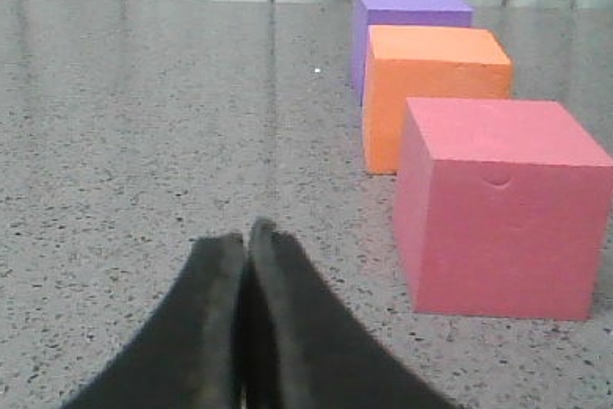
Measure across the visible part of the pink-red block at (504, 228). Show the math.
Real size ≈ 8.4 cm
Edges: (500, 315), (510, 100)
Size in the image = √((510 − 500)² + (315 − 100)²) = 215 px
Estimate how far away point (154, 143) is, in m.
0.418
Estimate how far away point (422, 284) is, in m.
0.269
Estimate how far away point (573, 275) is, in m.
0.266
